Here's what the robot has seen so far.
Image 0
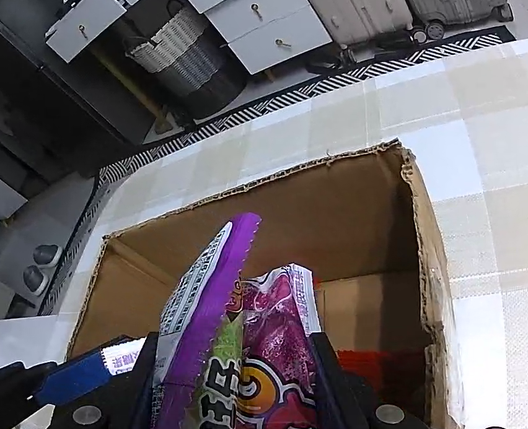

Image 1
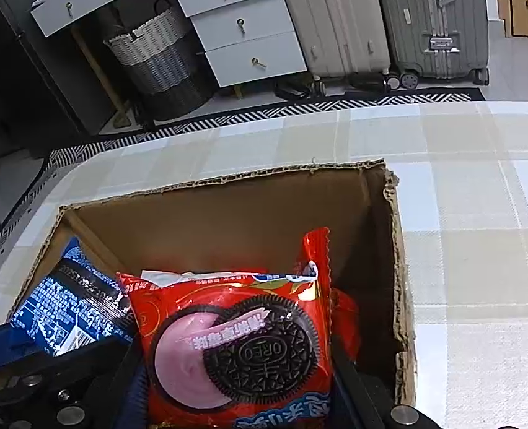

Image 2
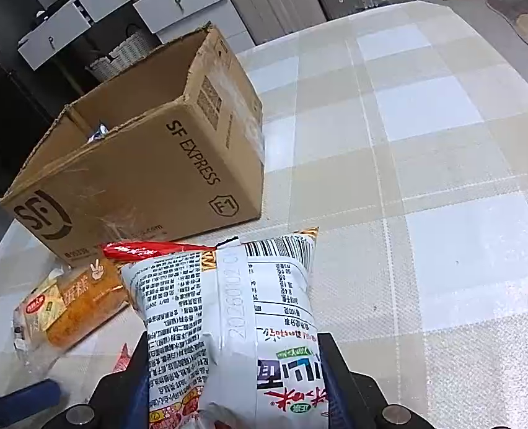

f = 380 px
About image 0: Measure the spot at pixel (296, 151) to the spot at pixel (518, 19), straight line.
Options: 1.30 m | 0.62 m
1.30 m
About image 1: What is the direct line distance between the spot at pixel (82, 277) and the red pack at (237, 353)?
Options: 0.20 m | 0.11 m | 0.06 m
0.11 m
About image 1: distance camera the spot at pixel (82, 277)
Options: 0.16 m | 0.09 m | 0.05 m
0.16 m
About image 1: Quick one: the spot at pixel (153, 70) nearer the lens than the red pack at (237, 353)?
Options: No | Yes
No
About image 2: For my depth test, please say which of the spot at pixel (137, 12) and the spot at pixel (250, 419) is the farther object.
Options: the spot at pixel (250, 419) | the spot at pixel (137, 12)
the spot at pixel (137, 12)
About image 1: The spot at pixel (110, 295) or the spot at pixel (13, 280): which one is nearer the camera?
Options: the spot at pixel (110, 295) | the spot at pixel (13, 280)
the spot at pixel (110, 295)
